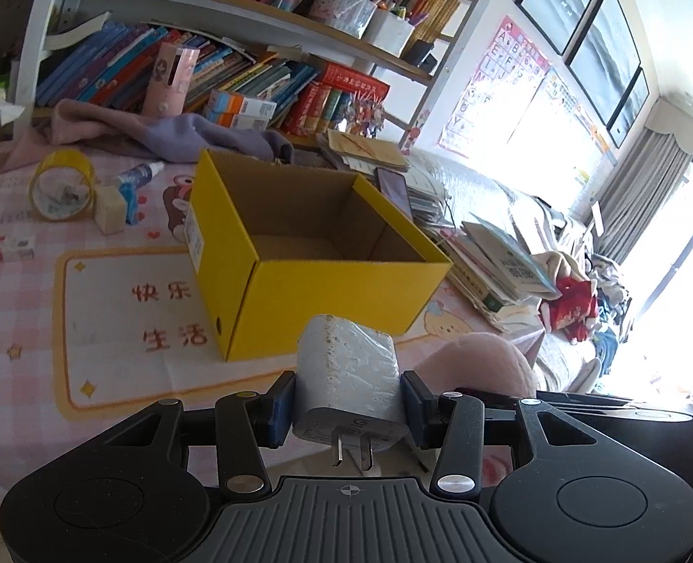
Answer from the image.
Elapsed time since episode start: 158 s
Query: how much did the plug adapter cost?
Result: Can't tell, the photo doesn't show its price.
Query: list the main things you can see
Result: open box, plug adapter, tape roll, books, shelf, curtain, clothes
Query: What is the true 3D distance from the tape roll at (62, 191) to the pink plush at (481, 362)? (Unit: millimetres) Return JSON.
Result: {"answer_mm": 509}
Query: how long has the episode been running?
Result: It has been running for 158 s.
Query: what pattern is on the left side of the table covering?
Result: It has a pink and white checked pattern.
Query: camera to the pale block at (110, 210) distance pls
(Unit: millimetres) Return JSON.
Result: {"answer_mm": 353}
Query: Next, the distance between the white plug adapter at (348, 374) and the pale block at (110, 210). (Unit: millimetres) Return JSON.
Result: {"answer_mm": 377}
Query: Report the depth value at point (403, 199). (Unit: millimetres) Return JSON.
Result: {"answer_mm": 727}
